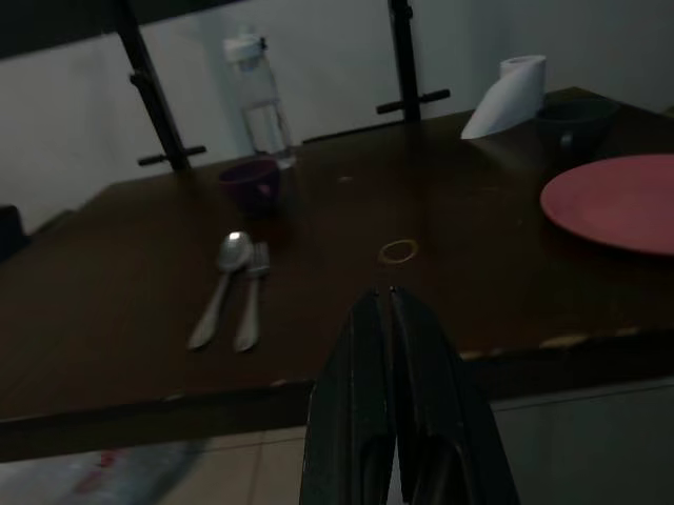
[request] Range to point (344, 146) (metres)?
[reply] The camera is separated from point (344, 146) by 0.838m.
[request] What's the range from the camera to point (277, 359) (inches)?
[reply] The camera sees point (277, 359) at a depth of 13.3in.
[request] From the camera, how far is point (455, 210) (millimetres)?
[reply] Point (455, 210) sits 500mm from the camera.
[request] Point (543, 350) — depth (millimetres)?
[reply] From where the picture was taken, point (543, 350) is about 288mm away.
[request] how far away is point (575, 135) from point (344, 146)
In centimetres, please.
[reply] Point (344, 146) and point (575, 135) sit about 42.8cm from each other.
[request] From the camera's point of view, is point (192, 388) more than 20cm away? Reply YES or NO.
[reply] YES
